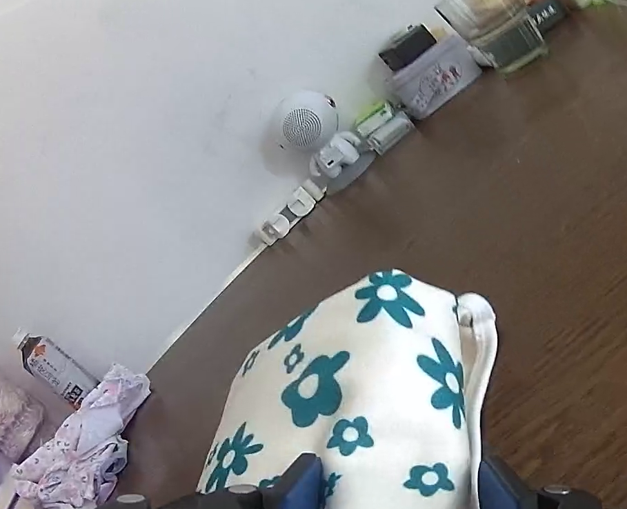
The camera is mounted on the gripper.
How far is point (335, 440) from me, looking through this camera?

Approximately 13.8 centimeters

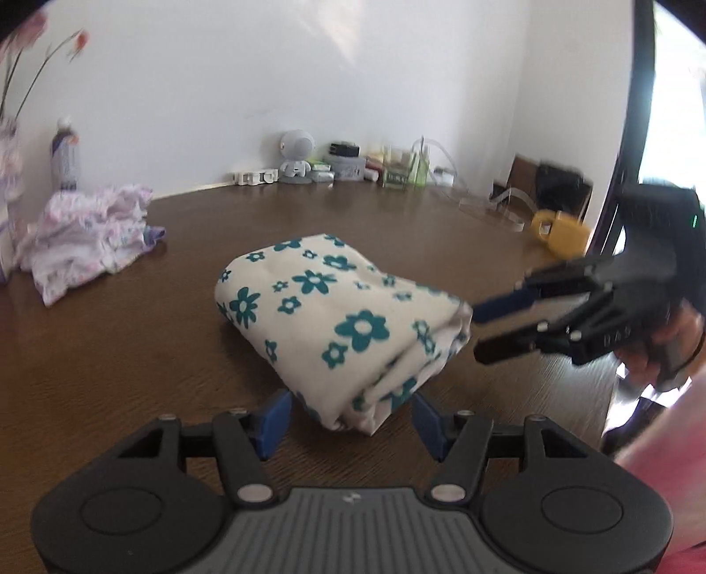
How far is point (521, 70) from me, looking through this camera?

Approximately 117.4 centimeters

